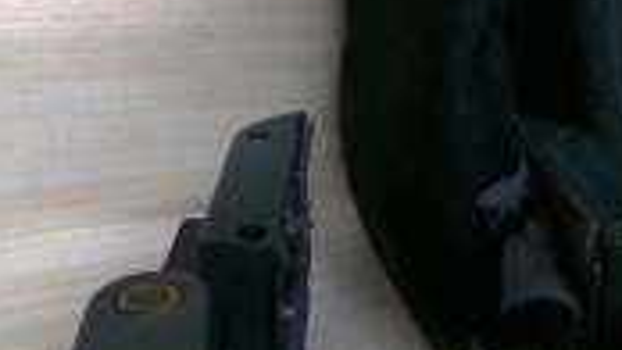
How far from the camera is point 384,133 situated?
0.108m

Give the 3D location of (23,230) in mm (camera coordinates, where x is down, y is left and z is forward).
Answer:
(8, 43, 119)

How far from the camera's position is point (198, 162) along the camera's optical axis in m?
0.127

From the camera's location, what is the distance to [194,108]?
126 millimetres

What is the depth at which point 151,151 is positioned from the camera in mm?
124

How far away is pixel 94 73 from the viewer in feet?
0.395

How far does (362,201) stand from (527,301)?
0.048m

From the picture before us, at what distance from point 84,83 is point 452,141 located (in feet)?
0.191

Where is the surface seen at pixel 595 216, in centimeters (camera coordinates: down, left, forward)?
(0.4, -3.0, 8.0)

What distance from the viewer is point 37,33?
0.117 meters

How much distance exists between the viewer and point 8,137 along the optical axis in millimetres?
117

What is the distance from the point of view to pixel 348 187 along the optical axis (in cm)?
13.6

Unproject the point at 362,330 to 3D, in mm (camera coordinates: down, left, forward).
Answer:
(28, -10, 141)

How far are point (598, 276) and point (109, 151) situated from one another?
0.077 m

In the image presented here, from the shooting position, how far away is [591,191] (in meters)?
0.085
